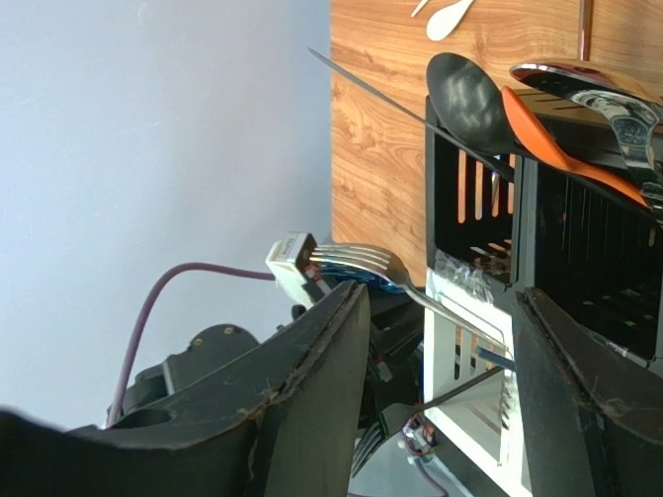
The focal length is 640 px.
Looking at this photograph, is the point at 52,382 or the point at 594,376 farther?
the point at 52,382

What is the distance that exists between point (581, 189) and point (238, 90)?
0.629 m

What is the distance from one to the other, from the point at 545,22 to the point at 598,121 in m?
0.227

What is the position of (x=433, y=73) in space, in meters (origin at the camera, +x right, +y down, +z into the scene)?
(0.047, -0.080, 0.286)

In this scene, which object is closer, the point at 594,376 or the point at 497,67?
the point at 594,376

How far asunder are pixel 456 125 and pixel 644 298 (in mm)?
128

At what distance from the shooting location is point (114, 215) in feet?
2.806

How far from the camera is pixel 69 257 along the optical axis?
2.801 feet

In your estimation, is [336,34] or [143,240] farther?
[143,240]

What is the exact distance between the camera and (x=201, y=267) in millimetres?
907

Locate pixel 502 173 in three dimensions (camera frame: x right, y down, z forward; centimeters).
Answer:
(10.2, -4.5, 36.9)

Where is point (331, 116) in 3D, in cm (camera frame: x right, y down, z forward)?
(0.2, -17.3, 83.5)

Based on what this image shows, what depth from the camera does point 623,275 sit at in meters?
0.324

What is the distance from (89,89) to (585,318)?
27.02 inches

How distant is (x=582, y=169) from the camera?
0.254 metres

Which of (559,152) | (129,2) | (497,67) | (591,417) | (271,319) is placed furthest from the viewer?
(271,319)

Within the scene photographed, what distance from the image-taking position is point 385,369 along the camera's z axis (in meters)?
0.517

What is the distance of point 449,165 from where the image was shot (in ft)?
1.222

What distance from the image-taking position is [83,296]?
0.876 m

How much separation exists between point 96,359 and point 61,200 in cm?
22.1

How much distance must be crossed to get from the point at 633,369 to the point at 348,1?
28.32 inches

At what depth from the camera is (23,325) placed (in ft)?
2.830

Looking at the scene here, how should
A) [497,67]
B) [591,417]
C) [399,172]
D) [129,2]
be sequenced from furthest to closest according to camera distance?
[129,2] → [399,172] → [497,67] → [591,417]
